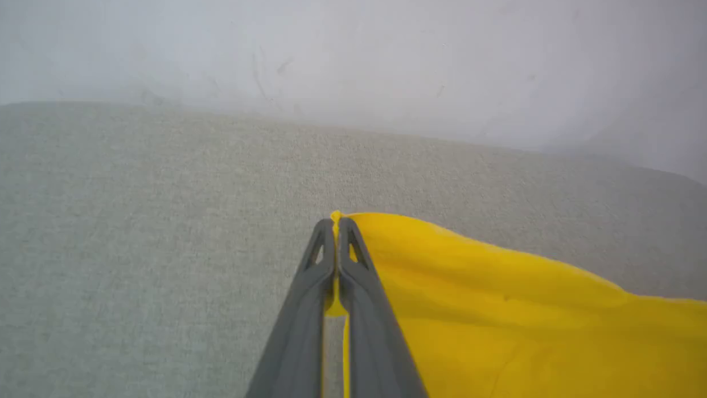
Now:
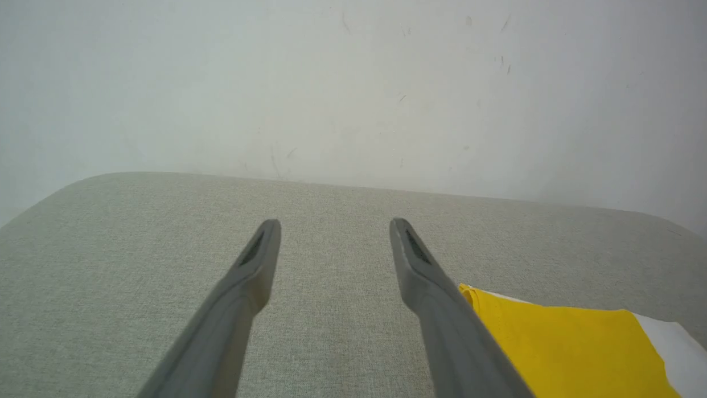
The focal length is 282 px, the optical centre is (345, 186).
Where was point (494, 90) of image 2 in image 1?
[606, 7]
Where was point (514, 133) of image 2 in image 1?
[598, 72]
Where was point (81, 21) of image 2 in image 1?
out of view
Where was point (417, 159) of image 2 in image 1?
[461, 93]
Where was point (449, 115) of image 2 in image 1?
[528, 36]
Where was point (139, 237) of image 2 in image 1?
[57, 282]
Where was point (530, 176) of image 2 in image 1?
[586, 125]
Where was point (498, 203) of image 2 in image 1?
[577, 193]
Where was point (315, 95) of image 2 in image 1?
out of view
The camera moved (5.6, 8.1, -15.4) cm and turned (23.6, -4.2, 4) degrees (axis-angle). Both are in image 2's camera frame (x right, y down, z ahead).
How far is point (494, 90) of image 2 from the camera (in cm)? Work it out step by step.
Match in image 1: (606, 7)
Lens distortion: too large to triangulate
Depth by eye: about 52.4 cm
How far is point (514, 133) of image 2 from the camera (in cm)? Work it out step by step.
Match in image 1: (598, 72)
Lens distortion: too large to triangulate
Depth by eye: about 57.3 cm
